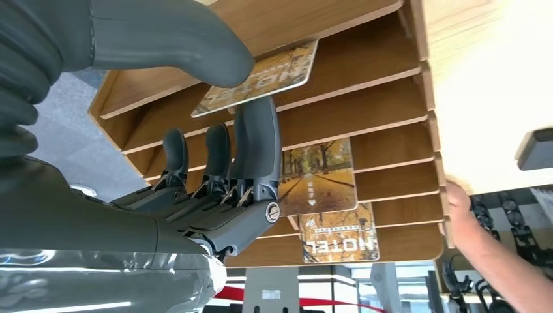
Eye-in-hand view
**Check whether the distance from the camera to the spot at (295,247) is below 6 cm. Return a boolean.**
false

